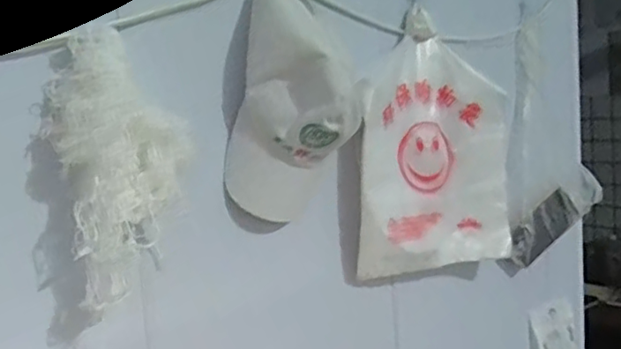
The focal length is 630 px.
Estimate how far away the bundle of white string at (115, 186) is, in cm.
67.4
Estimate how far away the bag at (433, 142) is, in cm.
100.7
